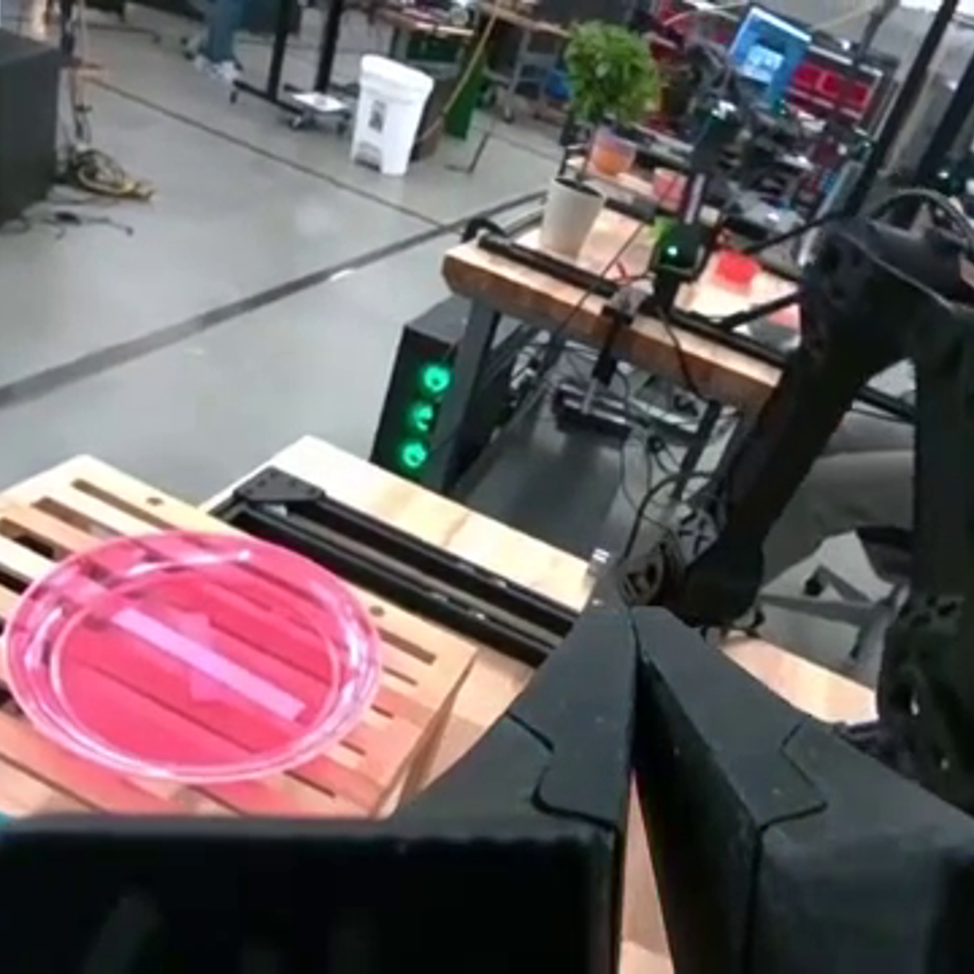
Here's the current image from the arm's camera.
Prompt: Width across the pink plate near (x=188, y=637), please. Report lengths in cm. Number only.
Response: 15.2

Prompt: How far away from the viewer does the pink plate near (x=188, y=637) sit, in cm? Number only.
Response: 40.1

